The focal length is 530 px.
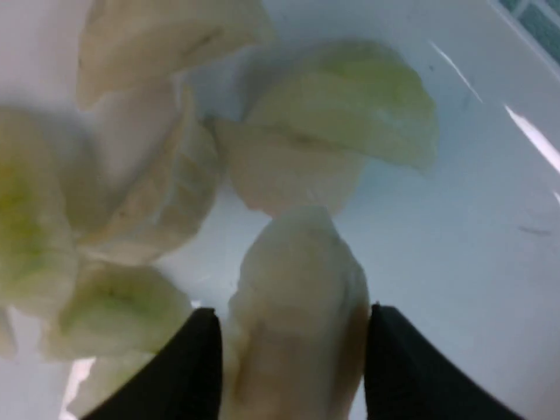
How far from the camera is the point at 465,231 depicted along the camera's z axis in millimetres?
172

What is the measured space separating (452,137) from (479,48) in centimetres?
2.7

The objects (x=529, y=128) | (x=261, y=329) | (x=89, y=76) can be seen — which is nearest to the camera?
(x=261, y=329)

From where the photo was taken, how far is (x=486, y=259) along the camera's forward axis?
17.4 cm

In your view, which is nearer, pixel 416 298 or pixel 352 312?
pixel 352 312

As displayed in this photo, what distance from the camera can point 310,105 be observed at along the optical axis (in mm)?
146

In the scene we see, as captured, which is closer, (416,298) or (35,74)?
(35,74)

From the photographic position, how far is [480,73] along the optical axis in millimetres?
159

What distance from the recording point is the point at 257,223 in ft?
0.53

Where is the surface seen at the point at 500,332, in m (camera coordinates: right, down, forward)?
(0.075, 0.042, 0.179)

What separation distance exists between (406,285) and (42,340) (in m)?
0.11

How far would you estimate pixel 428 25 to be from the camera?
155 millimetres

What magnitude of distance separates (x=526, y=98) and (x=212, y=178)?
101mm

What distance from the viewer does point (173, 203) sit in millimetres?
142

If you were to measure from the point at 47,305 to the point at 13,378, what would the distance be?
0.03 metres

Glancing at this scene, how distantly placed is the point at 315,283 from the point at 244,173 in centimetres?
5.1

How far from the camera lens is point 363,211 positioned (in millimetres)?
167

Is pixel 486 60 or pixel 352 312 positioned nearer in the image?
pixel 352 312

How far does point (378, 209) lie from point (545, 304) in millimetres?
69

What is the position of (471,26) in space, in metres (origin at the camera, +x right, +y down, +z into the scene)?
(0.056, -0.054, 0.155)

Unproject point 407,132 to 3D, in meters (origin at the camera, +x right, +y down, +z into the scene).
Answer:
(0.036, -0.022, 0.149)

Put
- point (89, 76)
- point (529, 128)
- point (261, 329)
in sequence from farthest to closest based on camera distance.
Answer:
point (529, 128) > point (89, 76) > point (261, 329)

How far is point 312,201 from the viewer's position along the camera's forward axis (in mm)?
152
